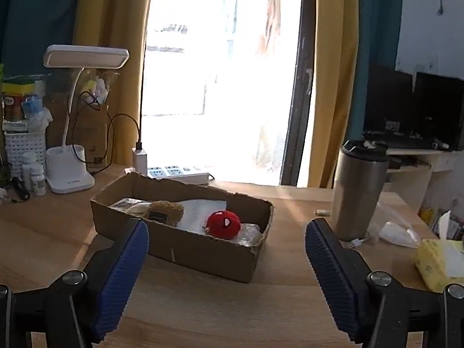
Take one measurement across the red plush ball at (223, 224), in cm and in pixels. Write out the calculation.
Real span ≈ 4.7 cm
Edge pixels: (208, 217), (238, 232)
Apparent span = √((238 − 208)² + (232 − 217)²) = 34 px
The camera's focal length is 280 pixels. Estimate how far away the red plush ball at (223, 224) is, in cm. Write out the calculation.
Distance from the camera = focal length × real span ÷ apparent span = 280 × 4.7 ÷ 34 = 38.7 cm
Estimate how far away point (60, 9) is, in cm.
65.8
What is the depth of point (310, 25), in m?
1.256
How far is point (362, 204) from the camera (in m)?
0.410
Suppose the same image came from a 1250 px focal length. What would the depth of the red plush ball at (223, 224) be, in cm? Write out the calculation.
Distance from the camera = focal length × real span ÷ apparent span = 1250 × 4.7 ÷ 34 = 172.8 cm
